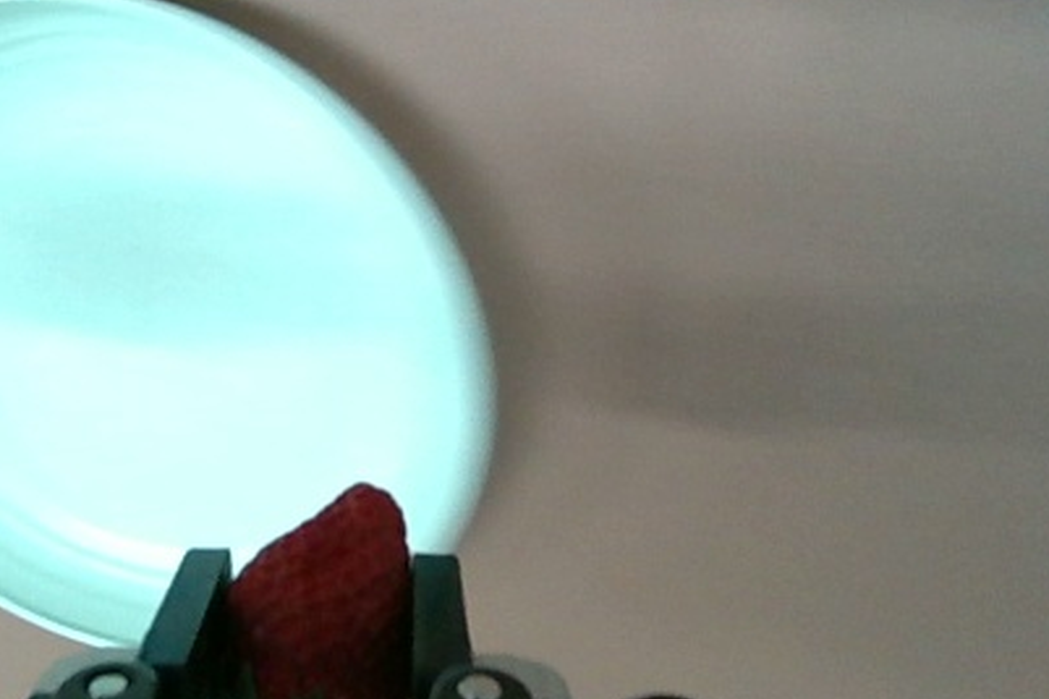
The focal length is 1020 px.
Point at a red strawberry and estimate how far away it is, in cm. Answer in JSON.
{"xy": [325, 603], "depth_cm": 14.0}
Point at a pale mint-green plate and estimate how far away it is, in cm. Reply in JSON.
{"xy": [58, 284], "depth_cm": 28.1}
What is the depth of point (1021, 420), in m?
0.243
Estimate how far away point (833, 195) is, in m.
0.230
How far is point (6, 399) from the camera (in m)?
0.301
